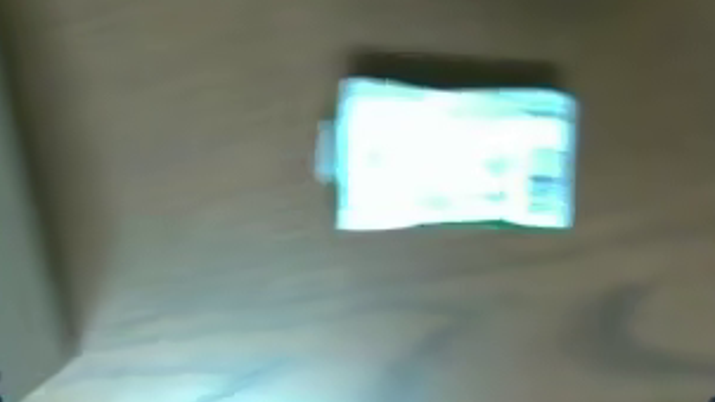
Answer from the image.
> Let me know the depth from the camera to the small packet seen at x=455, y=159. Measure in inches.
~11.5 in.
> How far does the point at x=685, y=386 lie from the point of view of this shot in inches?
~12.9 in.
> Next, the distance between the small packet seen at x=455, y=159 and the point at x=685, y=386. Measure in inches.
~5.6 in.
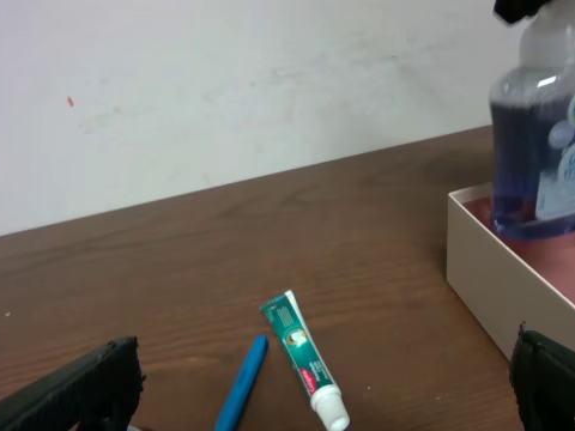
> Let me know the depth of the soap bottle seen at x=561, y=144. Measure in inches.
~8.3 in.
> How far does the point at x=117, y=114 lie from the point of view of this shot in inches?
~21.9 in.
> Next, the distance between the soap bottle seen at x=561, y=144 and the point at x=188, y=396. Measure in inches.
~12.0 in.
